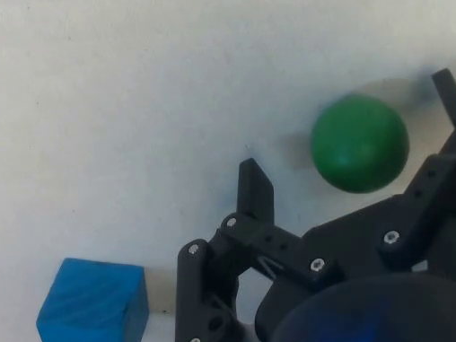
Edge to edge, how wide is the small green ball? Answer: 0.041 m
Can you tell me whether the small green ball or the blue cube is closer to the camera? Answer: the small green ball
